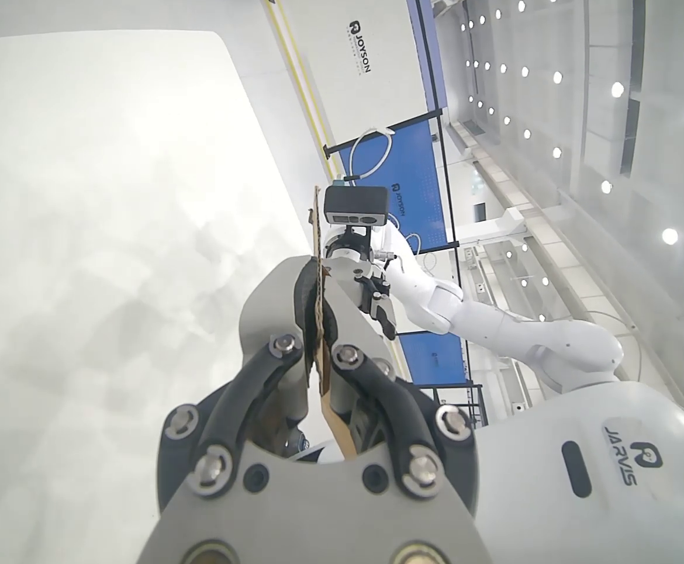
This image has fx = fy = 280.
The spot at (x=30, y=440) has a depth from the camera of 18 cm.
Looking at the spot at (x=86, y=188) and the spot at (x=225, y=4), what sits nearer the lens is the spot at (x=86, y=188).
Of the spot at (x=114, y=330) and the spot at (x=292, y=41), the more distant from the viewpoint is the spot at (x=292, y=41).
The estimated depth of the spot at (x=589, y=140) from the camera is 402 cm.
The distance between the lens and the spot at (x=269, y=49) is 216 cm.
